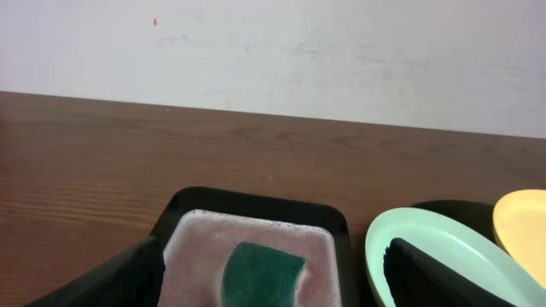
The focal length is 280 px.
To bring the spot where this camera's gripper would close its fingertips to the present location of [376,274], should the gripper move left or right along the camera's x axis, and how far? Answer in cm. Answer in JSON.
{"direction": "right", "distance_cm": 9.5}

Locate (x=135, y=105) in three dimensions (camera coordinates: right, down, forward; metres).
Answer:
(-0.293, -0.102, 0.576)

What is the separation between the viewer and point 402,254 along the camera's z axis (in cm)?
8.4

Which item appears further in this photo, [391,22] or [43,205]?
[391,22]

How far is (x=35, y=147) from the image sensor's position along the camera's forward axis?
1.352 feet

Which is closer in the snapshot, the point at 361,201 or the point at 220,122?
the point at 361,201

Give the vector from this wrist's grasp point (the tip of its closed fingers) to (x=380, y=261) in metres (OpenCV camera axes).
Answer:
(0.104, 0.072, 0.175)

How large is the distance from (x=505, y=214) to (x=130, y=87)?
0.66 m

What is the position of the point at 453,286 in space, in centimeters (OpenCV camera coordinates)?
(4.1, 3.0, 6.3)

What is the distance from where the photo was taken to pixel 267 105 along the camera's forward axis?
1.939 feet

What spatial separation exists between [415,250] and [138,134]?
48.9 cm

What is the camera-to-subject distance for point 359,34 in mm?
529

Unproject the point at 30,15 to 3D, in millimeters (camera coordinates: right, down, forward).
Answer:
(-437, -247, 490)

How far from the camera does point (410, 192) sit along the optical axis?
42.0cm

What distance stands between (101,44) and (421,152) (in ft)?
2.11

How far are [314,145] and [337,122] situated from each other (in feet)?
0.45

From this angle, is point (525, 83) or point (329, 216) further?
point (525, 83)

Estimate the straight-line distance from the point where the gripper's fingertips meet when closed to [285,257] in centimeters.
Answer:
16.8

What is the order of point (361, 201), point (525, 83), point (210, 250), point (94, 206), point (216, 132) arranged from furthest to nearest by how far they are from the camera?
point (525, 83) → point (216, 132) → point (361, 201) → point (94, 206) → point (210, 250)

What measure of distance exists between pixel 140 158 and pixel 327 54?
38.8 centimetres

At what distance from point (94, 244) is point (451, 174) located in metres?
0.53

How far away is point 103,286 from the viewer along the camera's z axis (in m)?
0.06

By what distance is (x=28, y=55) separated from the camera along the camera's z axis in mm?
523

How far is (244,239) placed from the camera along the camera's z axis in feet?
0.97

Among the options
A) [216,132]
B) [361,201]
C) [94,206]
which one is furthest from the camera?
[216,132]

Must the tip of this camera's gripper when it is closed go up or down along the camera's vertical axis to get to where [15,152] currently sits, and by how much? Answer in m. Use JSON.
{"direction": "up", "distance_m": 0.036}

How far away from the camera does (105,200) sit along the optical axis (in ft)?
1.10
